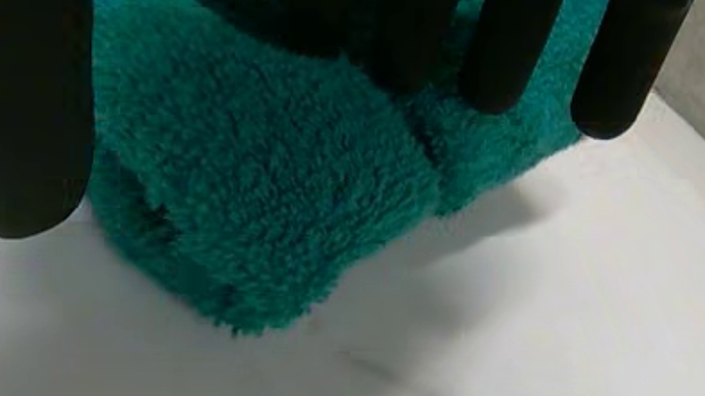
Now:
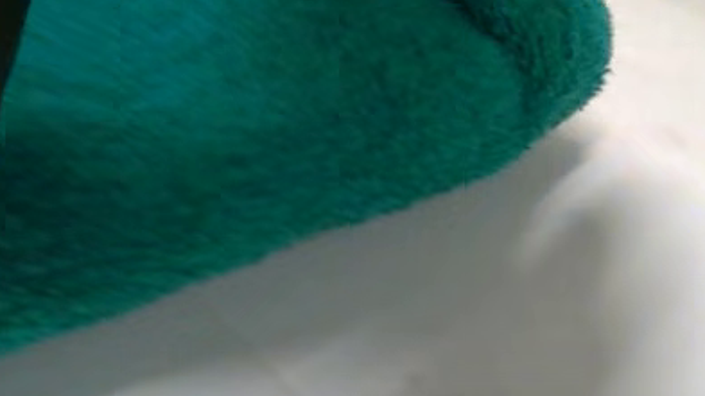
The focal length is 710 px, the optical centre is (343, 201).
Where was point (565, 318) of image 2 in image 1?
[445, 309]
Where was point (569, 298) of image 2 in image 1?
[450, 293]
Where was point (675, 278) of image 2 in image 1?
[536, 301]
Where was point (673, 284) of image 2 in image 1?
[534, 305]
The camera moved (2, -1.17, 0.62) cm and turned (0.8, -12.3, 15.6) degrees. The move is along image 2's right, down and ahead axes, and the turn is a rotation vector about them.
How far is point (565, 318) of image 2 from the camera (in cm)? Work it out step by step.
In image 1: (445, 309)
Lens distortion: small
Corrected for the turn = (445, 309) rotated by (-0.8, 12.3, -15.6) degrees = (636, 271)
Disparity in x = 636 - 565 = 71 px
Pixels from centre = 636 - 343 = 293 px
Depth = (focal length * move right - pixels from centre * move ahead) / disparity = (710 * 2 - 293 * 0.62) / 71 = (1420 - 181.66) / 71 = 1238.34 / 71 = 17.4 cm
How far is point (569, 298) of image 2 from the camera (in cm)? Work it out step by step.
In image 1: (450, 293)
Lens distortion: small
Corrected for the turn = (450, 293) rotated by (-0.8, 12.3, -15.6) degrees = (636, 253)
Disparity in x = 636 - 569 = 67 px
Pixels from centre = 636 - 343 = 293 px
Depth = (focal length * move right - pixels from centre * move ahead) / disparity = (710 * 2 - 293 * 0.62) / 67 = (1420 - 181.66) / 67 = 1238.34 / 67 = 18.5 cm
